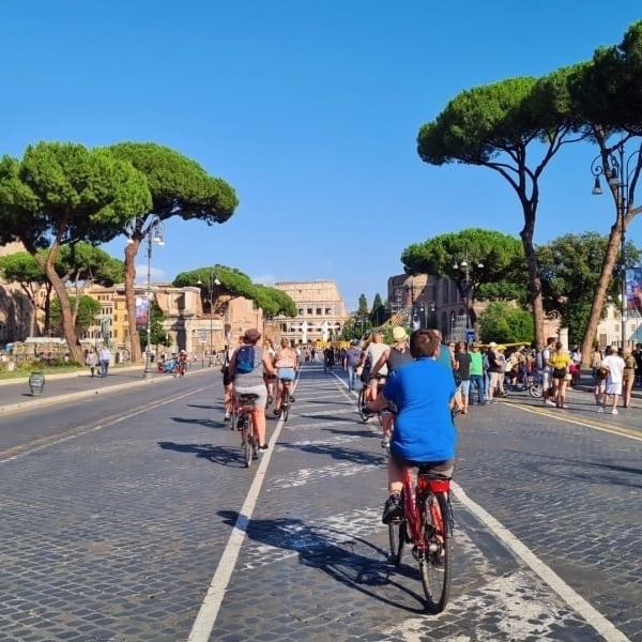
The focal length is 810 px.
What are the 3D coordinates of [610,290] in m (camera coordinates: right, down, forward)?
(19.47, -2.05, 54.19)

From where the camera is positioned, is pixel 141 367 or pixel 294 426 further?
pixel 141 367

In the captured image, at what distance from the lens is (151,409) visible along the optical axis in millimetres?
20594

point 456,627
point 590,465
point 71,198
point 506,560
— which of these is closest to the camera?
point 456,627

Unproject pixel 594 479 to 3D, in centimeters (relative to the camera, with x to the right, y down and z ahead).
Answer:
(300, 175, 885)

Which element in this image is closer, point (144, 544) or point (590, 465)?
point (144, 544)

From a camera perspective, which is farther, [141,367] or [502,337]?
[502,337]

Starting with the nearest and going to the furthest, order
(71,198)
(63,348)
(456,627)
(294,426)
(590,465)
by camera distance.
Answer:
(456,627) < (590,465) < (294,426) < (71,198) < (63,348)

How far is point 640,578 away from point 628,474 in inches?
171

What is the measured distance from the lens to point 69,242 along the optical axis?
4756cm

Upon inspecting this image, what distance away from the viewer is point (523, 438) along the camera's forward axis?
13.0 m

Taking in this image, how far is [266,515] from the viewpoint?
23.5ft

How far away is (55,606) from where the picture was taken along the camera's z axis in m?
4.70

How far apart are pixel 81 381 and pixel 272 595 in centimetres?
3232

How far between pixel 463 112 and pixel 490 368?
16216mm

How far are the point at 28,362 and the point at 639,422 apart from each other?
3823cm

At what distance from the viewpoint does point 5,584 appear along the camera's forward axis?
513cm

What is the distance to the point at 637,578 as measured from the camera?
202 inches

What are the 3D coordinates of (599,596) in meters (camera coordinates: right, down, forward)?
(1.65, 1.63, 4.77)

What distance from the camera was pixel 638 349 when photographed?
1120 inches

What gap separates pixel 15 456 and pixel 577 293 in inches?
1900

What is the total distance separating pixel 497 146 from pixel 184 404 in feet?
66.5

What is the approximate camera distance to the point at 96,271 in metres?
74.9
